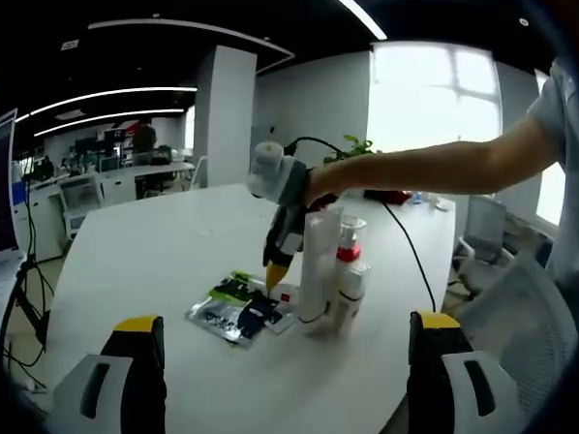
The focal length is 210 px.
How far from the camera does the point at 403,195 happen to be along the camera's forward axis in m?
1.049

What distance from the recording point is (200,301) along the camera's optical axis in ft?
1.003

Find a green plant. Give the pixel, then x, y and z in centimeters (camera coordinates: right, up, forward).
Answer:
(354,149), at (36.6, 37.8, 106.9)

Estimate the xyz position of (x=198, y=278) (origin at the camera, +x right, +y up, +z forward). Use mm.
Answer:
(-182, -122, 368)

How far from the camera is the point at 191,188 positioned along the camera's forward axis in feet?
5.615

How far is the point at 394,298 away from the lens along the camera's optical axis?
0.341 meters

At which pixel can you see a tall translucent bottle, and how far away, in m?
(319, 265), 0.225 m

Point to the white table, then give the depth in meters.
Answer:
(166, 251), 0.443 meters

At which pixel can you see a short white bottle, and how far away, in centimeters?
(352, 290), 23.2 centimeters

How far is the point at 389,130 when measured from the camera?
2162 mm

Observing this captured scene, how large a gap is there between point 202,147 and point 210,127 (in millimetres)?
329

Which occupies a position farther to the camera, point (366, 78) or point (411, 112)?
point (366, 78)

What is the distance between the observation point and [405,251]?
53.4 cm

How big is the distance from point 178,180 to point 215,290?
3200 mm

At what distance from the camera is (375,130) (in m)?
2.289

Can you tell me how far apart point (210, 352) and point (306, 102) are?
10.920 feet

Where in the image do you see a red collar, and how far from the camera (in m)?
[348,251], 0.253 m

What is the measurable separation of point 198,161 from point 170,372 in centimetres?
313.6

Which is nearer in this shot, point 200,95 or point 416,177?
point 416,177

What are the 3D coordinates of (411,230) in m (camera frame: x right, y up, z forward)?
(0.483, -0.049, 0.707)

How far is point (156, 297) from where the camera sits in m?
0.292

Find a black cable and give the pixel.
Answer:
(412, 247)

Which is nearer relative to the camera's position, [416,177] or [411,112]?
[416,177]
